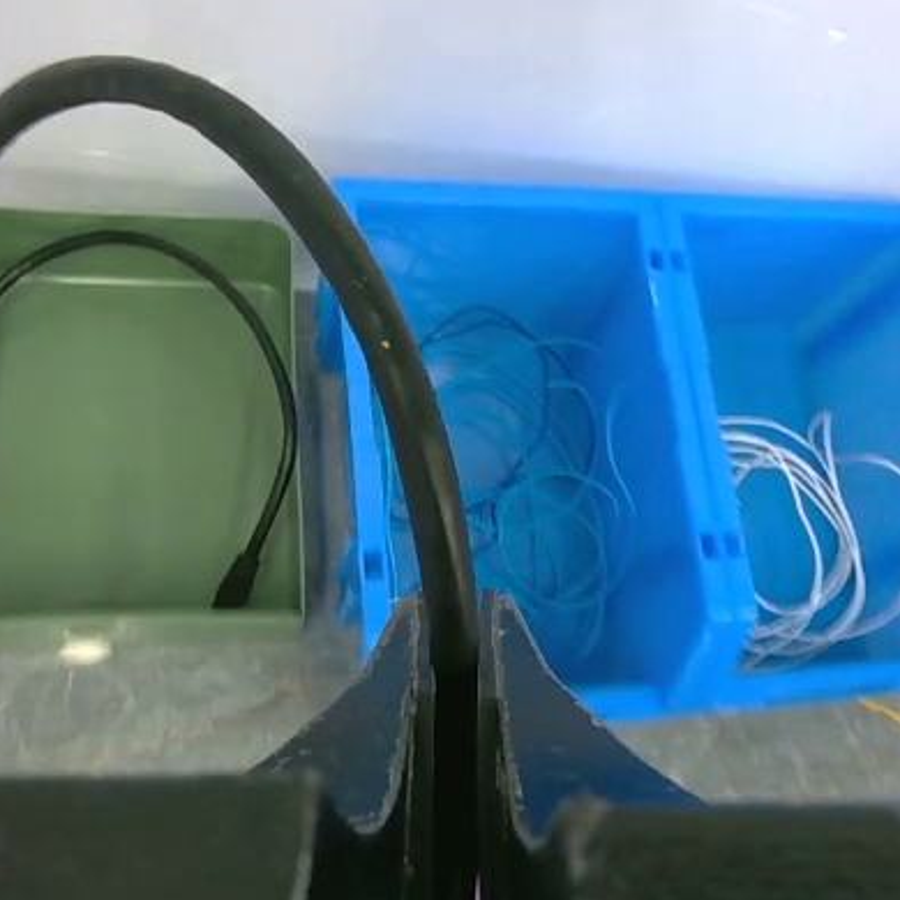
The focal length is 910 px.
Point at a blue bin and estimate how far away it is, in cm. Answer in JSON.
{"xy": [568, 266], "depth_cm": 45.2}
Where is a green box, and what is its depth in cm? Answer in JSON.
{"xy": [102, 446], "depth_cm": 44.2}
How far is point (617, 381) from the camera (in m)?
0.446
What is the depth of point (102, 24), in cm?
35.7
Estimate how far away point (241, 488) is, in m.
0.448
